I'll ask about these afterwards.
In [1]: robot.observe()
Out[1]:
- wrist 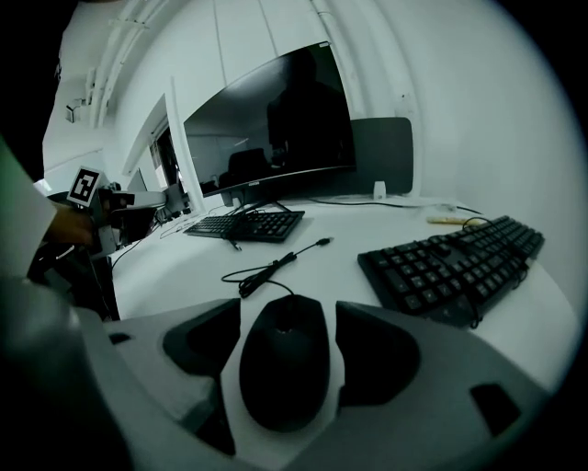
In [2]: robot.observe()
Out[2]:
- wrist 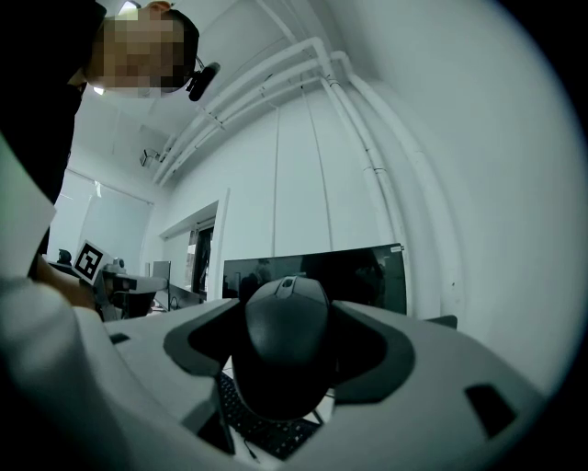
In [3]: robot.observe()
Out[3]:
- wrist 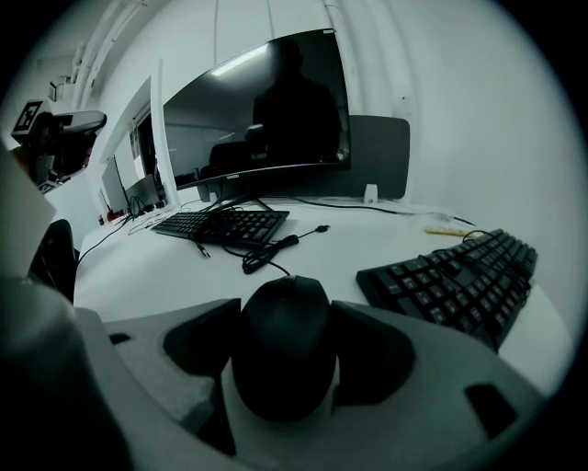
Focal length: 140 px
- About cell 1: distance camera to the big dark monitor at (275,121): 12.5 inches
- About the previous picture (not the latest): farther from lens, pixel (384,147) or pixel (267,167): pixel (267,167)
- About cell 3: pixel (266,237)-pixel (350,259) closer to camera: pixel (350,259)
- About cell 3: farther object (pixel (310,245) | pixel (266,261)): pixel (310,245)
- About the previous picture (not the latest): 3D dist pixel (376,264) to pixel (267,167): 35.6 inches
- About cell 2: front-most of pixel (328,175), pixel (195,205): pixel (328,175)
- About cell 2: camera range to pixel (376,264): 10.9 inches
